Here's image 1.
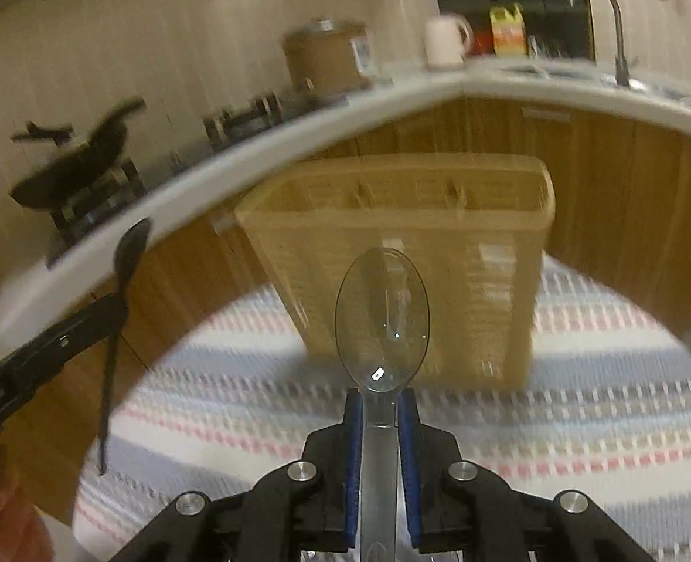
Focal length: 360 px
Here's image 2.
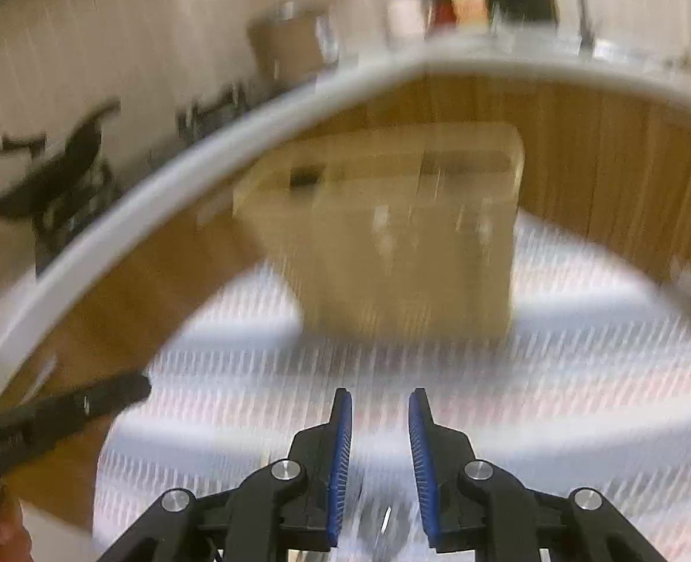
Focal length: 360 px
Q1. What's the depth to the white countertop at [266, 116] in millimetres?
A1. Approximately 667 millimeters.

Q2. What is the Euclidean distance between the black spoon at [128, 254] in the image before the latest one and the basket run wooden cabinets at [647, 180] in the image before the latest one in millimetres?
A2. Best guess: 1056 millimeters.

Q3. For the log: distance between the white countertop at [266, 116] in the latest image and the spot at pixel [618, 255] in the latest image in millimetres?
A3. I'd say 1088 millimeters.

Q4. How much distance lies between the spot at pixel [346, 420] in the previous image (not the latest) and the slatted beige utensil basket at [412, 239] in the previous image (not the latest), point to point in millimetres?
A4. It's about 105 millimeters.

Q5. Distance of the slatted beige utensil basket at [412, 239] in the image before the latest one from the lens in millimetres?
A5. Roughly 177 millimeters from the viewpoint.

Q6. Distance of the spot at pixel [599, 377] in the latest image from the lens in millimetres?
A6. It's 221 millimeters away.

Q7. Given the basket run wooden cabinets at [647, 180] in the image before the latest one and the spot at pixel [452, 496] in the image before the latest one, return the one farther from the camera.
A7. I'd go with the basket run wooden cabinets at [647, 180] in the image before the latest one.

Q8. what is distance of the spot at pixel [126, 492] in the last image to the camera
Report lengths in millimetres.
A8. About 266 millimeters from the camera.

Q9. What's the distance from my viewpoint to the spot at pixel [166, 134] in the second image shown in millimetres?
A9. Roughly 1006 millimeters.

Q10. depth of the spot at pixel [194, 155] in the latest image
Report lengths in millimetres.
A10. Its depth is about 599 millimeters.

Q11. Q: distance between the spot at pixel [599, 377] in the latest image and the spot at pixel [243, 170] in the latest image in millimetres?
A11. It comes to 643 millimeters.

